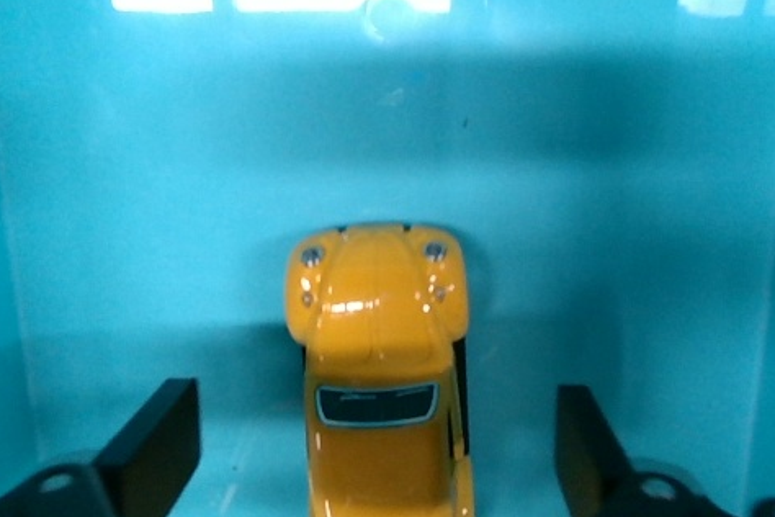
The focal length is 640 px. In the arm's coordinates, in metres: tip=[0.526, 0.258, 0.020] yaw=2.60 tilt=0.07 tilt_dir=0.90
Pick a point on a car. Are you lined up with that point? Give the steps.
Car: at (381, 437)
Spot straight below the gripper: (379, 423)
Gap right in the picture ~ 0.001 m
Gap up in the picture ~ -0.001 m
Picture right, in the arm's axes = (cos(yaw), sin(yaw)) = (cos(2.60), sin(2.60)) = (-0.857, 0.516)
Picture up, in the arm's axes = (-sin(yaw), cos(yaw)) = (-0.516, -0.857)
Move = gap right * picture right + gap up * picture up = 0.001 * (-0.857, 0.516) + (-0.001) * (-0.516, -0.857) = (0.000, 0.001) m
Goal = tip + move = (0.526, 0.258) + (0.000, 0.001) = (0.526, 0.259) m
Length of the move = sqrt(0.000**2 + 0.001**2) = 0.001 m
Lined up (within 0.02 m)? 0.001 < 0.02, so yes
